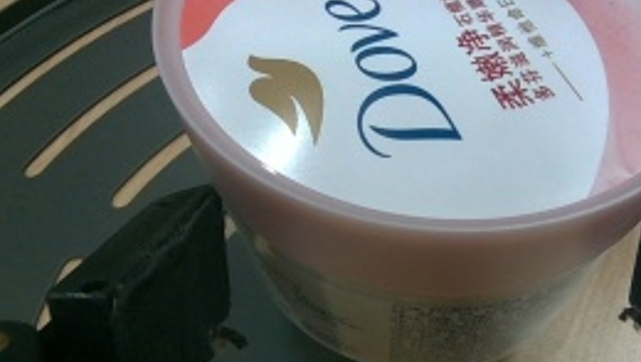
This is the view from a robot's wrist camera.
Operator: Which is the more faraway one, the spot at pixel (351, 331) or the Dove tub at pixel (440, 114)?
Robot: the spot at pixel (351, 331)
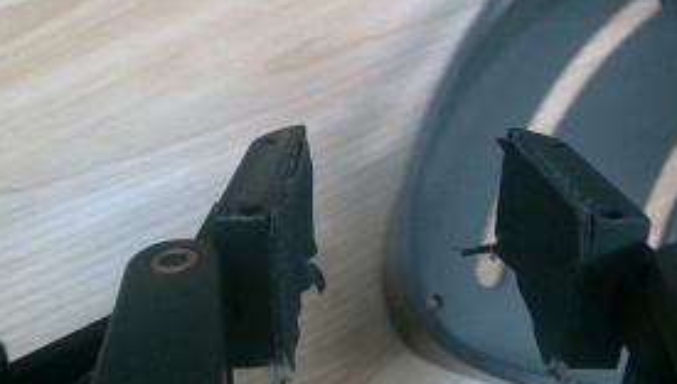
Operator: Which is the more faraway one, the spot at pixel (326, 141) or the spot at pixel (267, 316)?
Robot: the spot at pixel (326, 141)
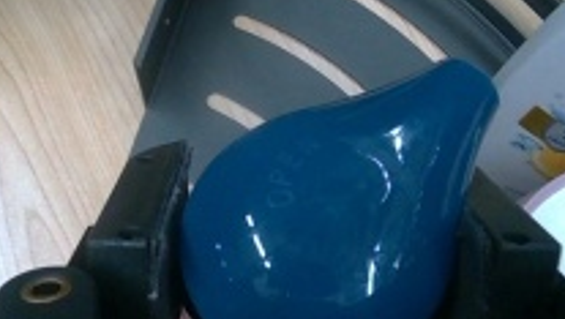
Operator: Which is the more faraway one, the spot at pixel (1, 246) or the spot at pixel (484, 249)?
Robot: the spot at pixel (1, 246)
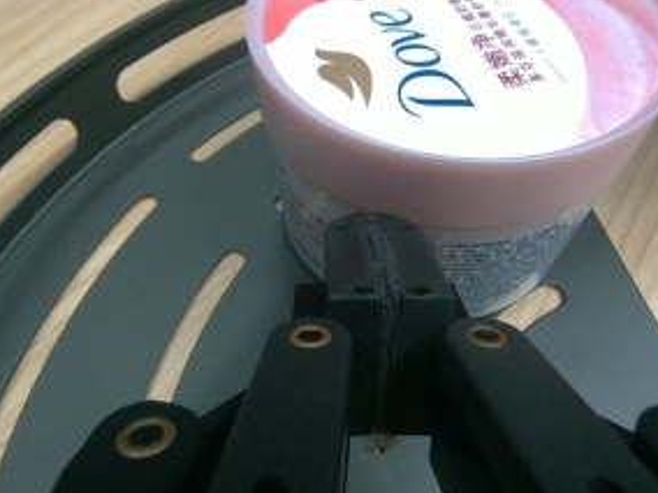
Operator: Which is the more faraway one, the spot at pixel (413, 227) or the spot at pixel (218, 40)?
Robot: the spot at pixel (218, 40)
